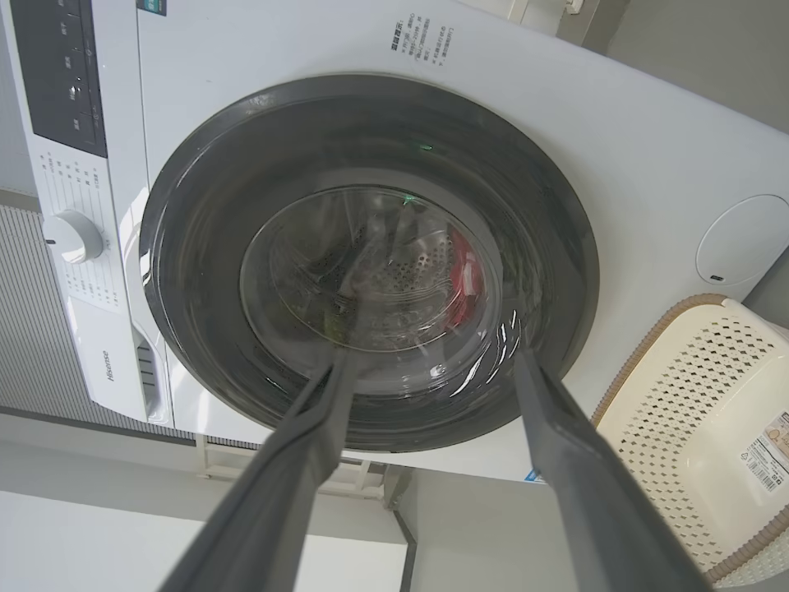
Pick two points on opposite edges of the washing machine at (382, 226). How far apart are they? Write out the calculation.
True size ≈ 78.0 cm
Endpoints: (34, 178), (759, 279)
Size in pixels = √((759 − 34)² + (279 − 178)²) = 732 px
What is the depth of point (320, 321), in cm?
52.5
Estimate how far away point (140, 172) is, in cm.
36.9
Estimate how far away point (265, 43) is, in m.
0.311
